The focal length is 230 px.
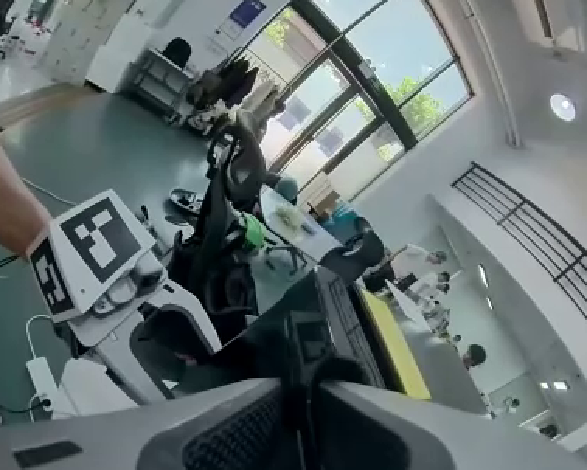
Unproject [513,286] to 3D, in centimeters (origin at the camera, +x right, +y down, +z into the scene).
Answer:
(359.0, 73.3, 288.8)

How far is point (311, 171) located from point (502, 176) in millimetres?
3811

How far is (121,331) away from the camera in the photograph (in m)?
0.163

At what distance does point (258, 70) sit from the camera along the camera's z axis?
10.073ft

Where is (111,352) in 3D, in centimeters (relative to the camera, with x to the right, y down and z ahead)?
(-14.5, 8.8, 14.4)

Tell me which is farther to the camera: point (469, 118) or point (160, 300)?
point (469, 118)

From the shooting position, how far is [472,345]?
197.4cm

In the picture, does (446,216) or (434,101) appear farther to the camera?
(446,216)

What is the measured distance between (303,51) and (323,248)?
332.3cm

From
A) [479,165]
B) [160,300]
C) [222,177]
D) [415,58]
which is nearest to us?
[160,300]

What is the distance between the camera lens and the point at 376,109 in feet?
12.475

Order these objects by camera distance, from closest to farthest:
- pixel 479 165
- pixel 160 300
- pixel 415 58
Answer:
pixel 160 300 → pixel 415 58 → pixel 479 165

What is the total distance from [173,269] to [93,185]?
1.545m

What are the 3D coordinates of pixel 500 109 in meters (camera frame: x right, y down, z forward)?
(4.081, -2.681, 3.533)

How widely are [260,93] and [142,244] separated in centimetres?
368.5

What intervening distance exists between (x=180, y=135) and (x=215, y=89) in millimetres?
805

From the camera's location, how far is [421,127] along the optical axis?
399.4 cm

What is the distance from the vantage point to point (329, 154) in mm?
4235

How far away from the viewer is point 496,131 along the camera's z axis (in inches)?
148.72

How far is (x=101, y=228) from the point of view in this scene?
179 millimetres

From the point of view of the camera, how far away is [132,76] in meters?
2.709

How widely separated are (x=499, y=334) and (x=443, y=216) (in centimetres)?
287.9

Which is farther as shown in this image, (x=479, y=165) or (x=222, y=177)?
(x=479, y=165)
